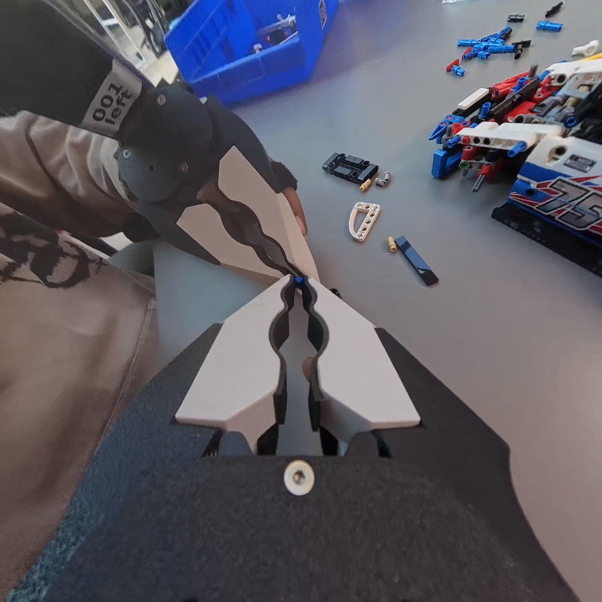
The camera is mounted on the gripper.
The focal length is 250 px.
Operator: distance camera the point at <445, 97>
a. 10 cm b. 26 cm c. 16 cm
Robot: b.
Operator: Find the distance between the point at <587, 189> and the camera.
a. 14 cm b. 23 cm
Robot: a.
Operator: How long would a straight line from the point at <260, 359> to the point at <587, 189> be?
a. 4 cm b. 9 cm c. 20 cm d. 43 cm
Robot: c.
